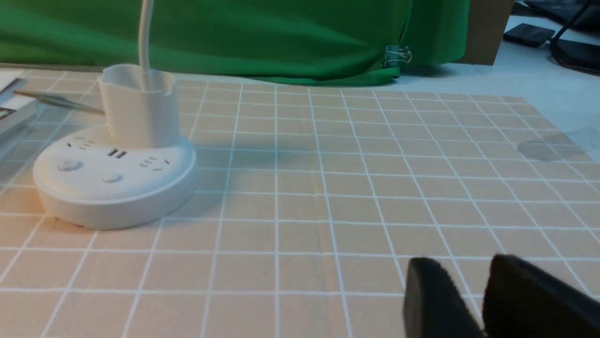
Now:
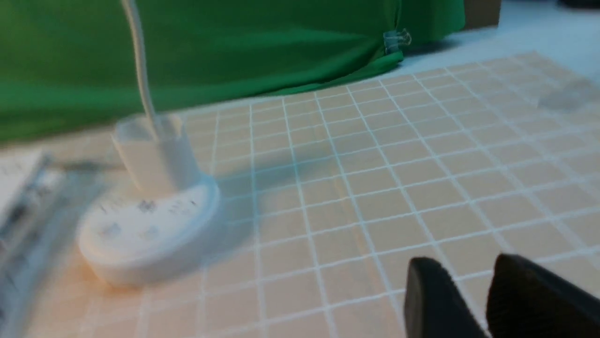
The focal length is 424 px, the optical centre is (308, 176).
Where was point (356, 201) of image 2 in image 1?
[328, 200]
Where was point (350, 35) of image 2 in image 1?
[356, 41]
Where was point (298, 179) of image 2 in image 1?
[276, 166]
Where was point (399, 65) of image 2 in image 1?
[394, 81]
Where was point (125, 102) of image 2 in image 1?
[117, 50]
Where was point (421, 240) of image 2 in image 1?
[383, 251]
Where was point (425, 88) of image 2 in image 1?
[416, 110]
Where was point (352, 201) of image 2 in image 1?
[325, 199]
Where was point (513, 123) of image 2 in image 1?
[491, 162]
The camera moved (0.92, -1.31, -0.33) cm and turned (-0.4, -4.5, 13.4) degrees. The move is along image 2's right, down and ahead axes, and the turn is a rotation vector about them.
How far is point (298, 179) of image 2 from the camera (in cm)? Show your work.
Match in image 1: (276, 166)
Lens distortion: small
Without the rotation = (276, 166) rotated by (0.4, 4.5, -13.4) degrees = (307, 167)
Disparity in y = 167 - 179 = -12 px
Pixels from centre = 167 - 176 = -9 px
Depth = (focal length * move down - pixels from centre * move ahead) / disparity = (424 * (-1.31) - (-9) * (-0.33)) / (-12) = (-555.44 - 2.97) / (-12) = -558.41 / (-12) = 46.5 cm
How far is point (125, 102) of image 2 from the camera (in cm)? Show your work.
Match in image 1: (117, 50)
Lens distortion: small
Without the rotation = (117, 50) rotated by (0.4, 4.5, -13.4) degrees = (132, 94)
Disparity in y = 94 - 102 = -8 px, too small to triangulate
Estimated depth ≈ 61.5 cm
